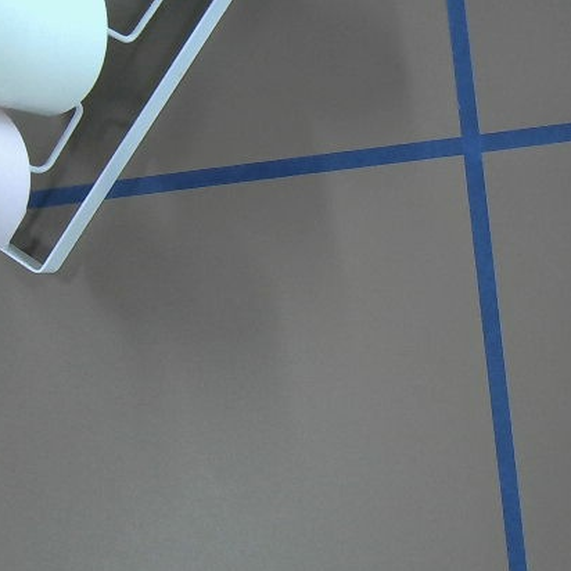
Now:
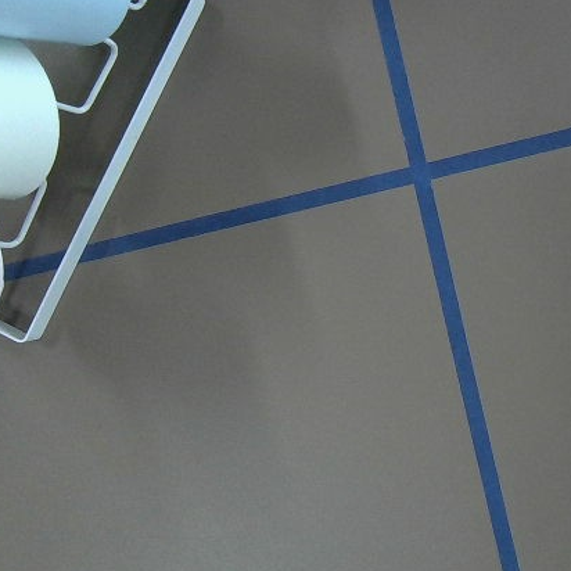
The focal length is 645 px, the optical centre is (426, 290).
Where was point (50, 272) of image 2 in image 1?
[75, 204]
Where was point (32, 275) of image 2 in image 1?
[56, 205]
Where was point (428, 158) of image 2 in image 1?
[482, 130]
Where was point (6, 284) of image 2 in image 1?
[28, 212]
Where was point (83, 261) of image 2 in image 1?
[111, 197]
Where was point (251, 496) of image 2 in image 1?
[256, 461]
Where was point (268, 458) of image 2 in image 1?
[278, 423]
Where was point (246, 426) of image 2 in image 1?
[259, 387]
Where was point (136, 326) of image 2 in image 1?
[158, 270]
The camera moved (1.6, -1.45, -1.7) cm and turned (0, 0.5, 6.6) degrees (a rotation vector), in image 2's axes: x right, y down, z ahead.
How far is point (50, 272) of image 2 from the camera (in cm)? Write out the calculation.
In image 1: (75, 204)
Lens distortion: small
Corrected for the turn = (75, 204) rotated by (0, -0.5, -6.6) degrees = (60, 245)
Parallax in y = 245 - 272 = -27 px
Pixels from centre = 245 - 290 = -45 px
Depth = (focal length · move down - pixels from centre · move ahead) / parallax = (645 · (-1.45) - (-45) · (-1.7)) / (-27) = (-935.25 - 76.5) / (-27) = -1011.75 / (-27) = 37.5 cm
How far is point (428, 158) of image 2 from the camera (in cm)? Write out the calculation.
In image 1: (482, 130)
Lens distortion: small
Corrected for the turn = (482, 130) rotated by (0, -0.5, -6.6) degrees = (458, 125)
Parallax in y = 125 - 158 = -33 px
Pixels from centre = 125 - 290 = -165 px
Depth = (focal length · move down - pixels from centre · move ahead) / parallax = (645 · (-1.45) - (-165) · (-1.7)) / (-33) = (-935.25 - 280.5) / (-33) = -1215.75 / (-33) = 36.8 cm
